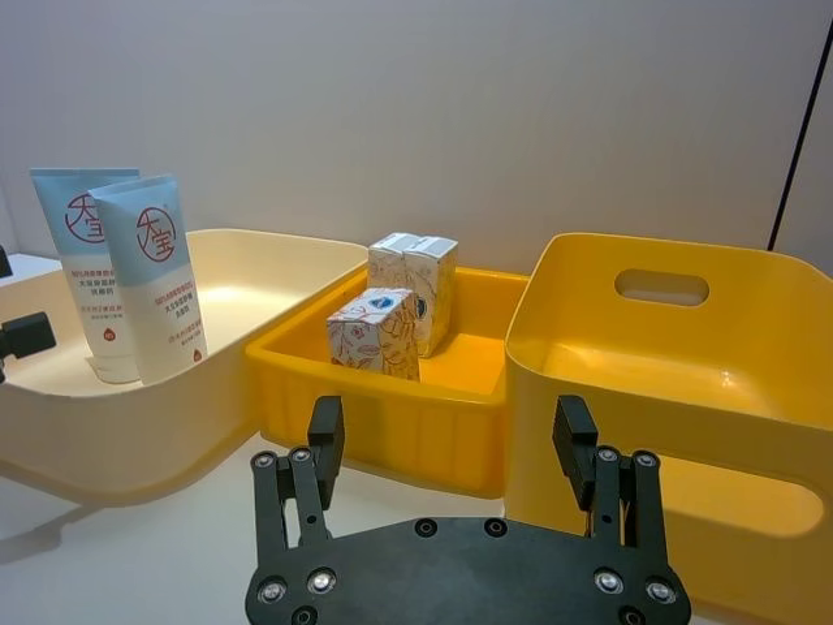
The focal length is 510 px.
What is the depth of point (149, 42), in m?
0.573
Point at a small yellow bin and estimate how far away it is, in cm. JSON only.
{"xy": [435, 430], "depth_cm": 31.0}
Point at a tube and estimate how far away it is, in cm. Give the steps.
Location: (139, 214)
Opposite edges: (118, 287), (190, 268)
Apparent size = √((190 - 118)² + (287 - 268)²) = 74 px
True size ≈ 5.2 cm
Distance from the camera = focal length · true size / apparent size = 510 · 5.2 / 74 = 35.8 cm
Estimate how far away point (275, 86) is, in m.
0.542
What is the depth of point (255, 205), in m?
0.606
